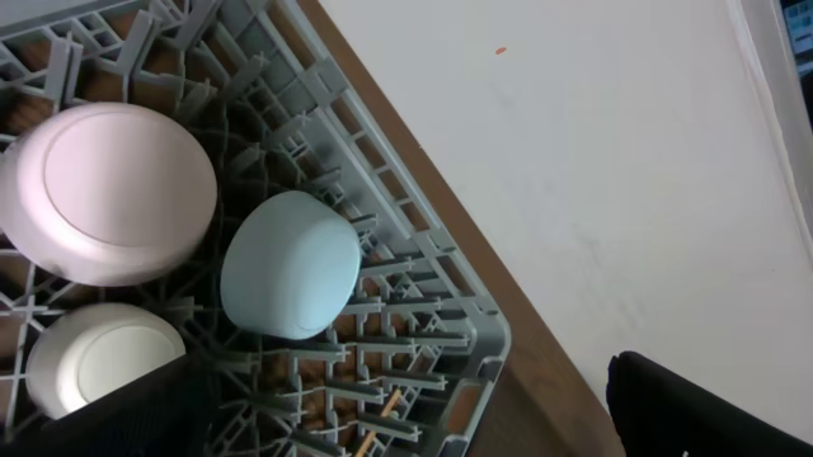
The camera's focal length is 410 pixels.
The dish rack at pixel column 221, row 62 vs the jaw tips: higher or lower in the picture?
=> Higher
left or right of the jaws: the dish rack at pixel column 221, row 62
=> Left
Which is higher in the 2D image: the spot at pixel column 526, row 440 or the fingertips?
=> The fingertips
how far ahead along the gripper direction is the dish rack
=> 0.340 m
